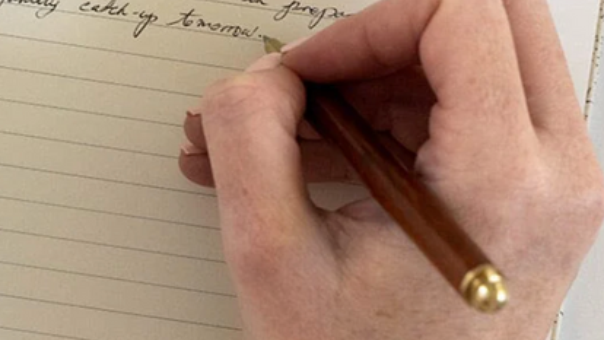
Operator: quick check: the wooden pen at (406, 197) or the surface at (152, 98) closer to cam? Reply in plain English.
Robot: Going with the wooden pen at (406, 197).
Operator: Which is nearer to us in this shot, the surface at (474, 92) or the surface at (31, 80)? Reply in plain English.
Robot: The nearer one is the surface at (474, 92).
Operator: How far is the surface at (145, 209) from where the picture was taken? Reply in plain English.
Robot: I'd say 39.4 cm.
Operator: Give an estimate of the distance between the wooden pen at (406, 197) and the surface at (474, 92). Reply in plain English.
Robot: Estimated: 3.8 cm.
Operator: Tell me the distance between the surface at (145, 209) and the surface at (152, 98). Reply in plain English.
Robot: About 2.6 cm, straight-line.
